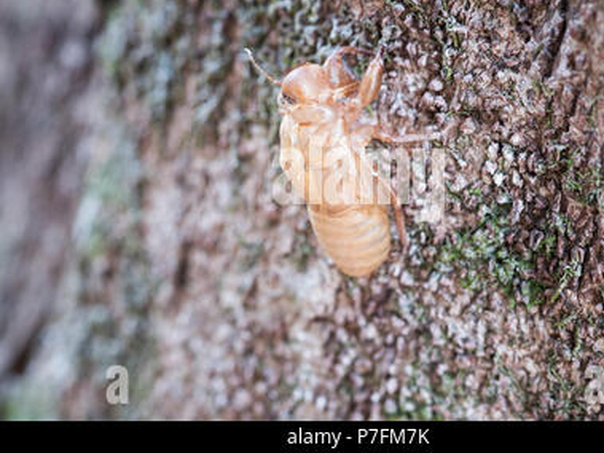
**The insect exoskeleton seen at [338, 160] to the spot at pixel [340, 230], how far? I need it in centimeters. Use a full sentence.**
Between the insect exoskeleton seen at [338, 160] and the spot at pixel [340, 230], the distance is 0.9 centimeters.

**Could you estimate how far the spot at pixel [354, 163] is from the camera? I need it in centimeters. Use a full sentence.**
From the lens, the spot at pixel [354, 163] is about 10.5 centimeters away.

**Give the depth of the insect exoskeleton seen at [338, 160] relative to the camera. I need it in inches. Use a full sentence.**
The camera is separated from the insect exoskeleton seen at [338, 160] by 4.1 inches.

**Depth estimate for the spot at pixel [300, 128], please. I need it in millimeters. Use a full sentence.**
The range from the camera to the spot at pixel [300, 128] is 108 millimeters.

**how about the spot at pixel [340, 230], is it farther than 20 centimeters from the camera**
No.

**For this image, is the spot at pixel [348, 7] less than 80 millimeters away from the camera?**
No.

